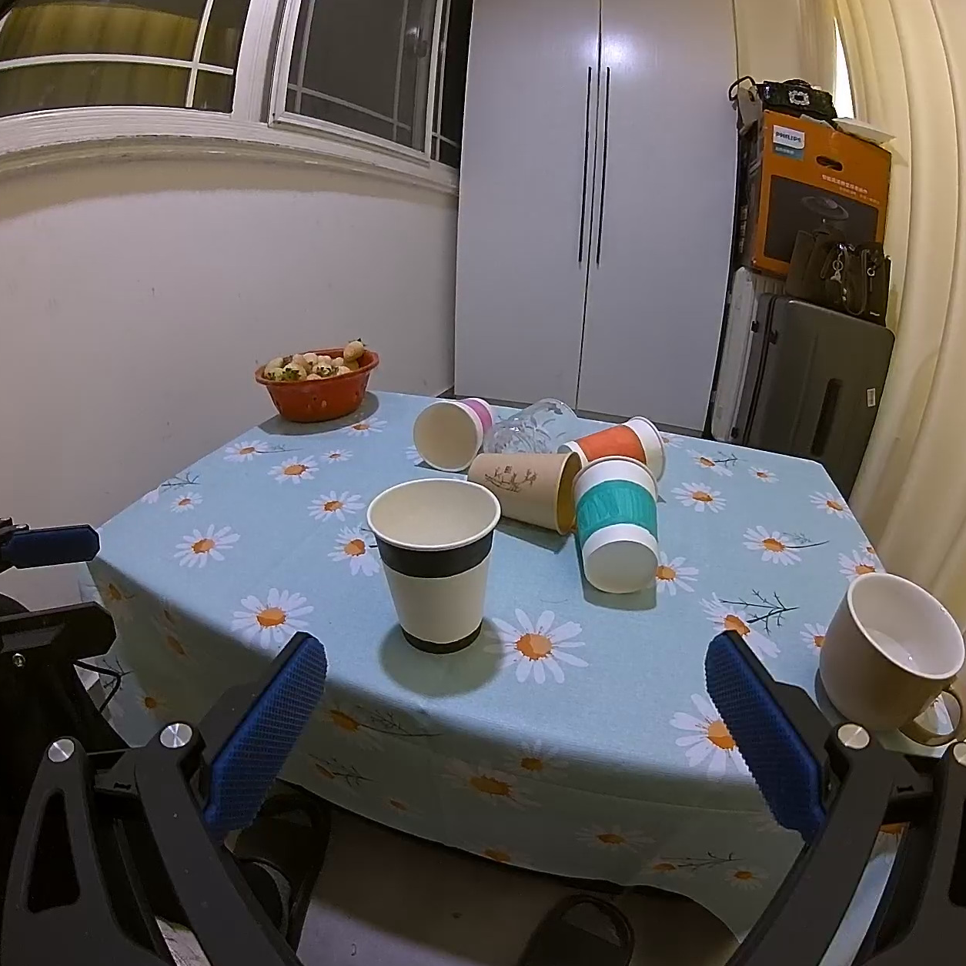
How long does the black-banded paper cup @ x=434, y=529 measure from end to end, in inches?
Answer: Roughly 4.2in.
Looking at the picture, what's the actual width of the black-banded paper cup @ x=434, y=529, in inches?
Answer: Maybe 2.4in.
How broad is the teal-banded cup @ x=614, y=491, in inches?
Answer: Close to 2.3in.
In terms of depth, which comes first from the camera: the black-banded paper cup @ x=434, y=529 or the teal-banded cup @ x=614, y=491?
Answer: The black-banded paper cup sits closer.
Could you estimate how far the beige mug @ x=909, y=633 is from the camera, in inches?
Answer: The camera is 9.7in from the beige mug @ x=909, y=633.
